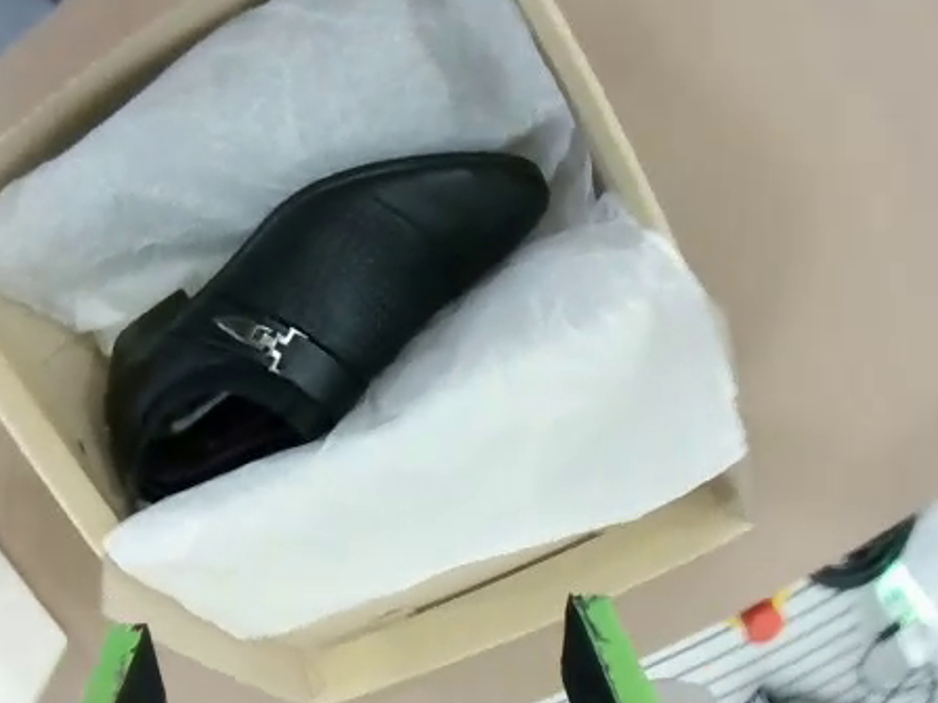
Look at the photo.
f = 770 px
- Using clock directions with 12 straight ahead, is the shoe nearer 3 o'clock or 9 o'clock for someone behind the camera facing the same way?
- 9 o'clock
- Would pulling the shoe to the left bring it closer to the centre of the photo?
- no
